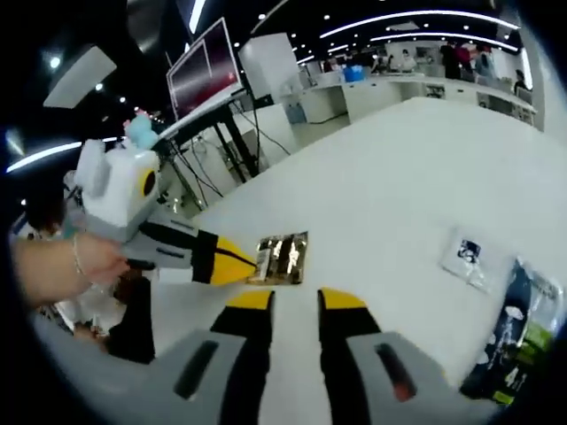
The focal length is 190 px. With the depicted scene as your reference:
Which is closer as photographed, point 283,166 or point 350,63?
point 283,166

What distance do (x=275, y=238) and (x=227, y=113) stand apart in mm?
515

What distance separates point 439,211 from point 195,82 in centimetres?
65.1

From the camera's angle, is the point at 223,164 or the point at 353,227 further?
the point at 223,164

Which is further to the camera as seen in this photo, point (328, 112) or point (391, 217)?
point (328, 112)

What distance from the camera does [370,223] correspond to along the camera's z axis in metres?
0.187

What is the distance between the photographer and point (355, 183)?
0.252 meters

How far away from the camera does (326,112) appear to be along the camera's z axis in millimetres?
3230

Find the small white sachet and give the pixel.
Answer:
(469, 257)

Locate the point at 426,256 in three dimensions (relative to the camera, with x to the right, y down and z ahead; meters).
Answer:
(0.120, 0.044, 0.132)

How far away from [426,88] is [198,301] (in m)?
4.791

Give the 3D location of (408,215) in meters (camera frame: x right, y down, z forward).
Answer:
(0.125, 0.008, 0.174)

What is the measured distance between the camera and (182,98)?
0.467 m

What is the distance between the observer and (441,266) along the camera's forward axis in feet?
0.386

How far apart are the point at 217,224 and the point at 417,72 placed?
545.5 cm

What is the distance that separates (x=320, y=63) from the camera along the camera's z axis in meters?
4.027

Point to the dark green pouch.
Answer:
[517, 341]

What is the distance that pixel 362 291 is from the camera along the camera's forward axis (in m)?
0.133

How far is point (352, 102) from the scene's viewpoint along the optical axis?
7.871 ft
